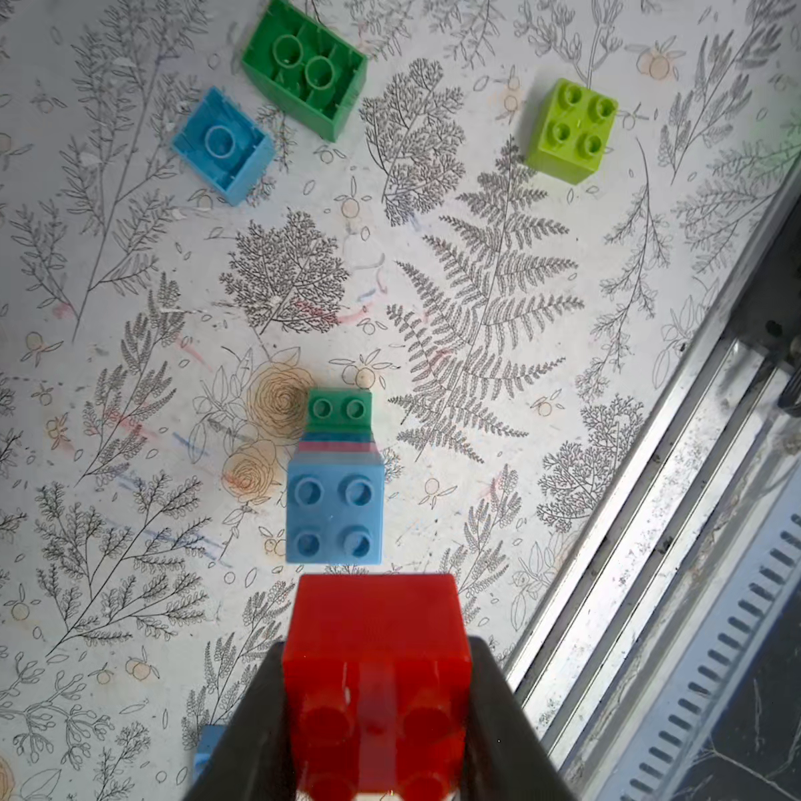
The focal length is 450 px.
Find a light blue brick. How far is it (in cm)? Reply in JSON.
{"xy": [223, 145], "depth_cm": 20.5}
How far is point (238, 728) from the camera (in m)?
0.07
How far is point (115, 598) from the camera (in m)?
0.24
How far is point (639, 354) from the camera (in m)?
0.25
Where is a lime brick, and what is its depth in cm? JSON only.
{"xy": [579, 115], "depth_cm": 21.4}
